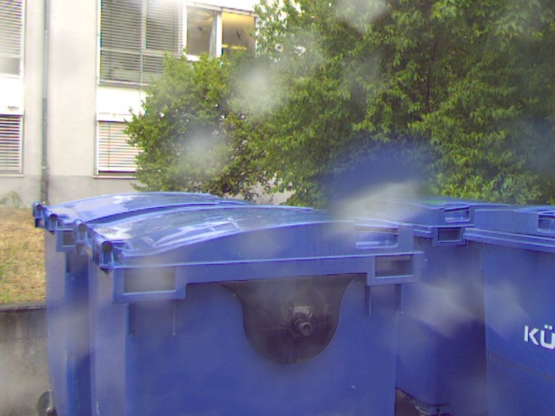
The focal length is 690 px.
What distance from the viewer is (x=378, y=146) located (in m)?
8.01

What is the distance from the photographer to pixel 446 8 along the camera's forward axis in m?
6.14

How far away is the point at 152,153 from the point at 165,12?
555cm

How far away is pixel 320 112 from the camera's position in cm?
769

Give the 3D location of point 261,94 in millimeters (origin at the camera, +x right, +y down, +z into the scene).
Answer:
(-189, -1378, 8740)

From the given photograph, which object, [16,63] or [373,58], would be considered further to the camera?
[16,63]

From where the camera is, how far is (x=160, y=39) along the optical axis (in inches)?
698

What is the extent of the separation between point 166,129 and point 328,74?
6.31 meters

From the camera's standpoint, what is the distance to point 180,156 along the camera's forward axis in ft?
42.8

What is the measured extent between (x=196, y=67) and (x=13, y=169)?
5276 mm

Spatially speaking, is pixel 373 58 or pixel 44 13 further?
pixel 44 13

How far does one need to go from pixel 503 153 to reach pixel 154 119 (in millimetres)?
7877

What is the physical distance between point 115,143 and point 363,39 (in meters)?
10.8

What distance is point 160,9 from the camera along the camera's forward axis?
1747 centimetres

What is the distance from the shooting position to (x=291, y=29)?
27.1 feet

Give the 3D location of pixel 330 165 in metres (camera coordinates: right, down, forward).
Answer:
(0.63, -0.47, 8.01)

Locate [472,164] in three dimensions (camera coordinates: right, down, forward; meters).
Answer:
(2.02, -0.44, 7.03)

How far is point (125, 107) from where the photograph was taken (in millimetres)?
14001

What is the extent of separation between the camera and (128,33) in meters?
17.1

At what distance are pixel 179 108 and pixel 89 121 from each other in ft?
12.2

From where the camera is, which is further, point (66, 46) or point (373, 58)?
point (66, 46)

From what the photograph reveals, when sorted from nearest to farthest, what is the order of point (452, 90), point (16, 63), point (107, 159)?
point (452, 90)
point (16, 63)
point (107, 159)

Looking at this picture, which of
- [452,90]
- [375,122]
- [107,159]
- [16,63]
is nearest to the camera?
[452,90]
